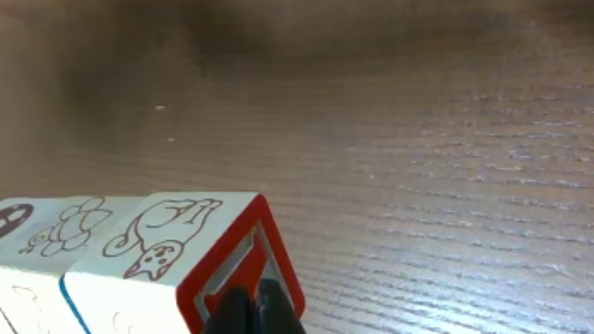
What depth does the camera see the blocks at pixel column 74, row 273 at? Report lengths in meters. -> ~0.103 m
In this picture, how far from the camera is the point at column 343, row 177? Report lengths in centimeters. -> ~22.0 cm
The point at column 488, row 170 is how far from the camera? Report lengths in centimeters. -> ~19.1 cm
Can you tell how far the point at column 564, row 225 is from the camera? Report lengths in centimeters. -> ~18.1 cm
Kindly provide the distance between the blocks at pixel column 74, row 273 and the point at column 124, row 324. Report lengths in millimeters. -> ~14 mm
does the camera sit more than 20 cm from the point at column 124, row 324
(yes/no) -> No
